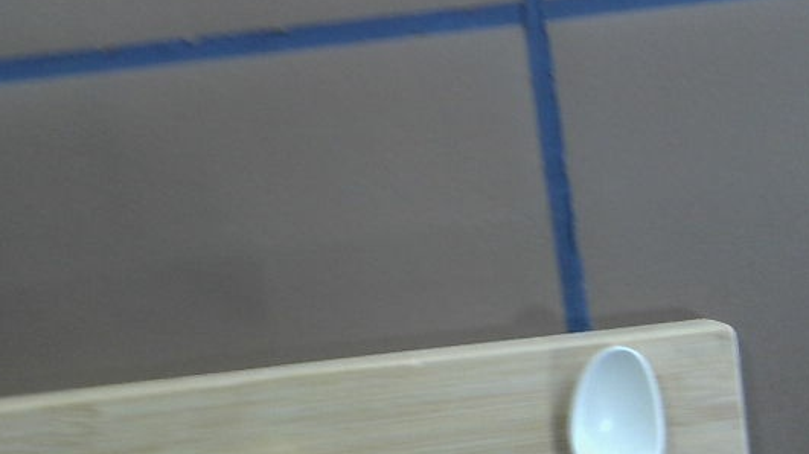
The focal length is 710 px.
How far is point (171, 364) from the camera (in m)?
0.258
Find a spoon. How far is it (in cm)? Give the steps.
Position in the image: (619, 410)
Edge pixels: (572, 448), (663, 448)
Apparent size = 663 - 572 = 91 px
Physical size ≈ 3.3 cm
Depth = focal length * physical size / apparent size = 710 * 3.3 / 91 = 25.7 cm
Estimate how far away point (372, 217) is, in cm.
26.9
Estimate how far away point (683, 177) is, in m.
0.279
